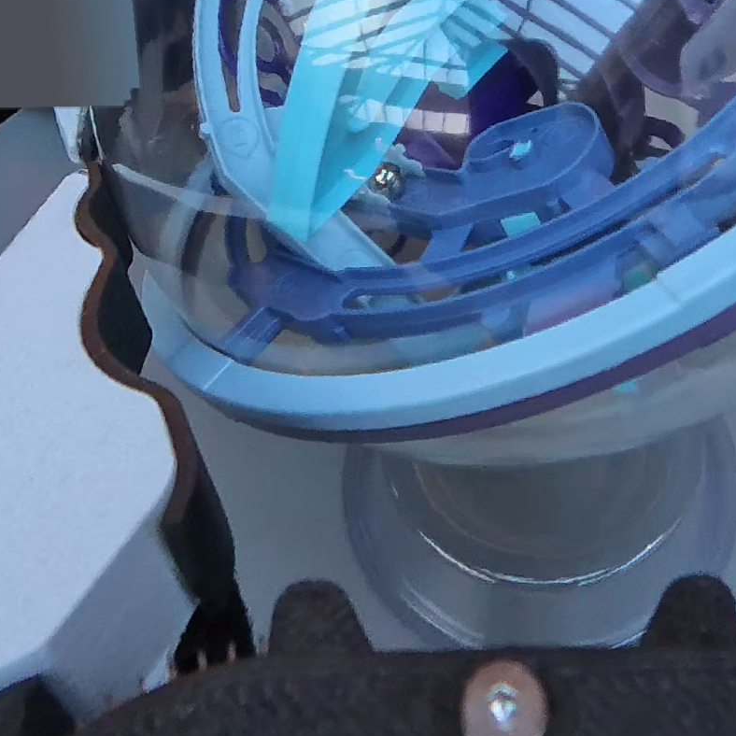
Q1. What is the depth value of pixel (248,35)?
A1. 10.2 centimeters

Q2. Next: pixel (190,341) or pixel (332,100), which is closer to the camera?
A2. Pixel (332,100)

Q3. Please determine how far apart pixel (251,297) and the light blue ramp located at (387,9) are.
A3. 4.4 centimeters

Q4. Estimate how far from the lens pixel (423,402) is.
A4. 9.3 centimeters

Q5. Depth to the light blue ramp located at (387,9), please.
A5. 9.1 centimeters

